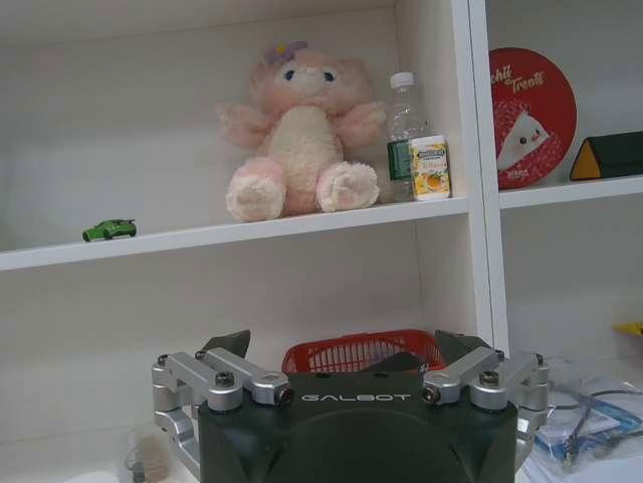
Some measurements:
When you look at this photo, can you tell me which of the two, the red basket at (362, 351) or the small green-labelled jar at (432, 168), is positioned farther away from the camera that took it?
red basket
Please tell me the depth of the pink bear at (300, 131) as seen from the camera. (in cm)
55.4
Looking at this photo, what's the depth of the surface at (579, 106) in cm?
69.4
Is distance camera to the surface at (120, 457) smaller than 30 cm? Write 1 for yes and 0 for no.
0
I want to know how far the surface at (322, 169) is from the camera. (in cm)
53.9
